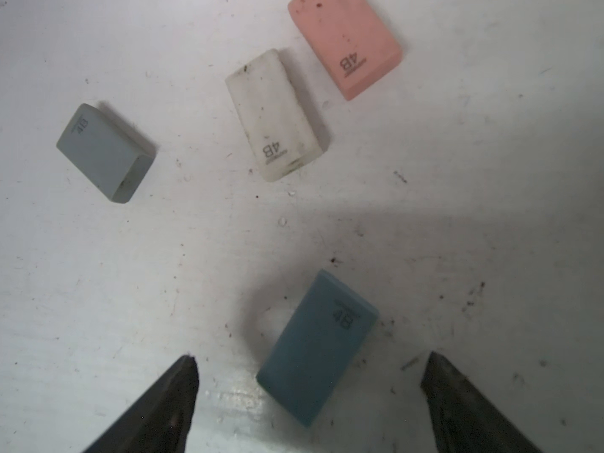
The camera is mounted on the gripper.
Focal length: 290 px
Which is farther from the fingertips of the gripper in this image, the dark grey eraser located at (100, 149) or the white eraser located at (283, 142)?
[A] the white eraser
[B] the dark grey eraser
B
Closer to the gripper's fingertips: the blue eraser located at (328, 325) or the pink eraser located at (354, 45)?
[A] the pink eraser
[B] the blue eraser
B
